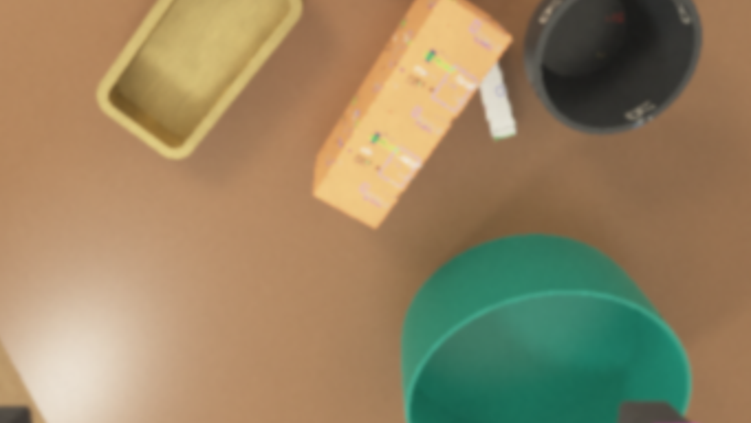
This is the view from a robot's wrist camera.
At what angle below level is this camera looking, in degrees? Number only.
63
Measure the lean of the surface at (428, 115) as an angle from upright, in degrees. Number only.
90
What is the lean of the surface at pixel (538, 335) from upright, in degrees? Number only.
90
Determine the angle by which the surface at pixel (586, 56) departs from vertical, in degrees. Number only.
90
